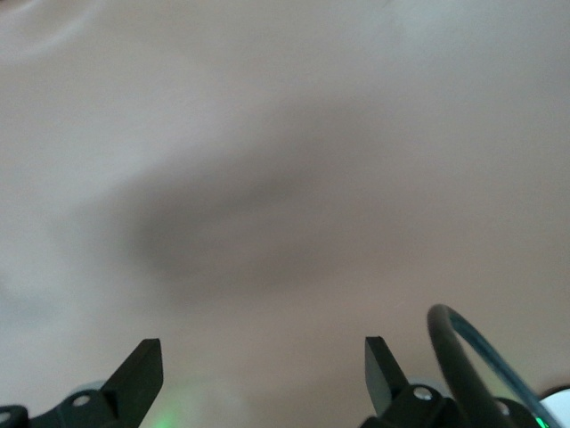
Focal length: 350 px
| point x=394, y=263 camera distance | 55.2 cm |
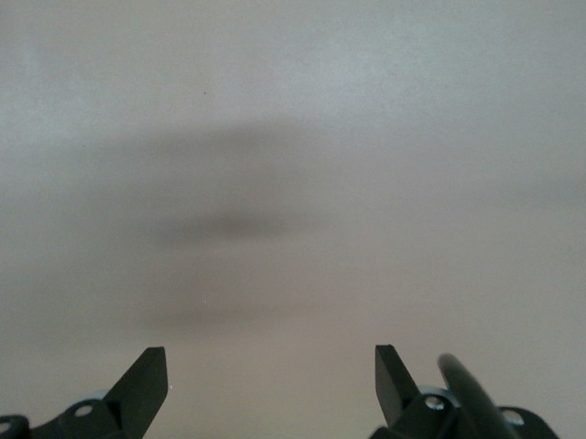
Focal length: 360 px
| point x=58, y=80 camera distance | 42.2 cm |
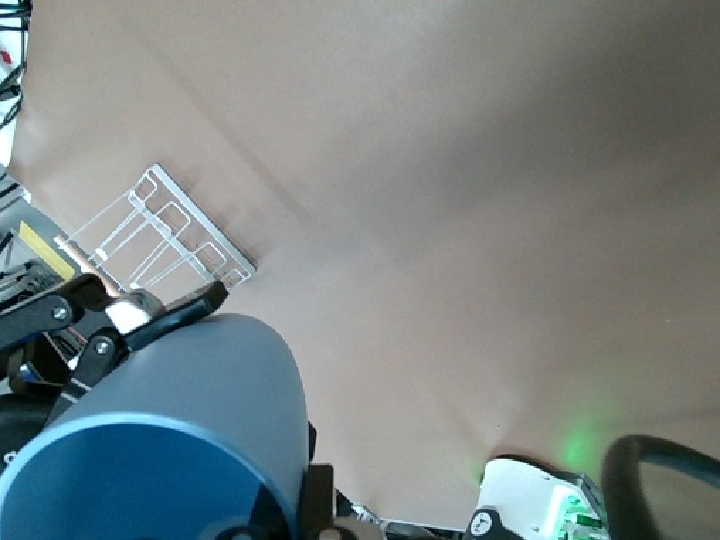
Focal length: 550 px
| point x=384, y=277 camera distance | 73.3 cm |
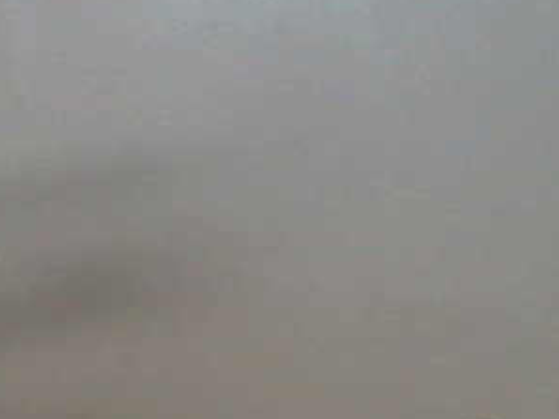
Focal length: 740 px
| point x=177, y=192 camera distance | 64.3 cm |
